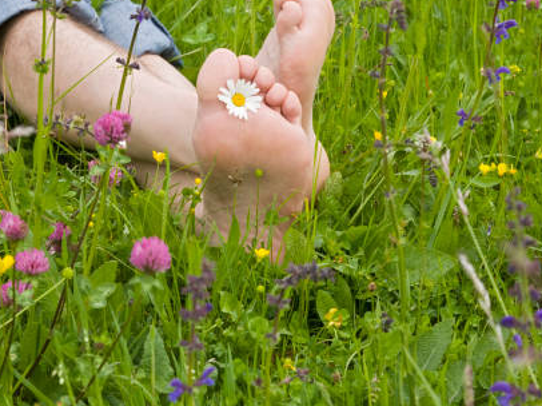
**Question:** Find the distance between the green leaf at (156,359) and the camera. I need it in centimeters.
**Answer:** About 112.3 centimeters.

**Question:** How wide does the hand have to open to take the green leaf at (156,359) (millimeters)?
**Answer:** About 25 millimeters.

